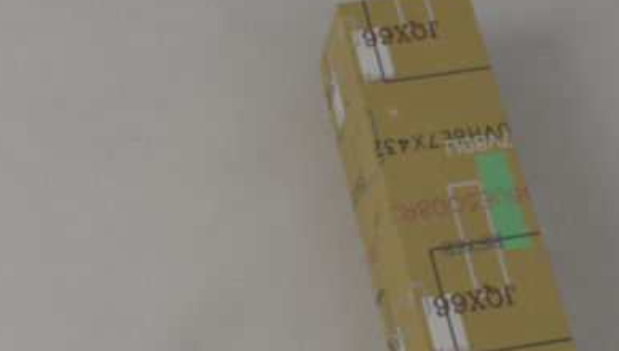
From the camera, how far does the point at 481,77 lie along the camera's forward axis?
0.771m

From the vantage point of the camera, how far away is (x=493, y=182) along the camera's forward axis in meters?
0.747

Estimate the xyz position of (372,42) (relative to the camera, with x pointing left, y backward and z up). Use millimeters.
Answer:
(-32, -771, 69)

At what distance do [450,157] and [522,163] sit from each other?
3.85 inches

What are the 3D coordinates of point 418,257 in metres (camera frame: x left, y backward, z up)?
(-0.053, -0.725, -0.040)

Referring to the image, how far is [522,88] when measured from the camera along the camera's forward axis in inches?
33.65

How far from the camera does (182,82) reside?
0.828m

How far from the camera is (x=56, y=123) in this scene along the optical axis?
2.648ft

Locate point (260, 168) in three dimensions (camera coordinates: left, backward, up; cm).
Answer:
(2.7, -81.2, 0.4)

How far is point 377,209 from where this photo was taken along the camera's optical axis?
75.9 cm

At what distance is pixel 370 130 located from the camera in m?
0.750

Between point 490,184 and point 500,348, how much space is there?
3.36 inches

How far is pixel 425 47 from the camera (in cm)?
77.4

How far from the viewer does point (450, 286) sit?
0.721 meters
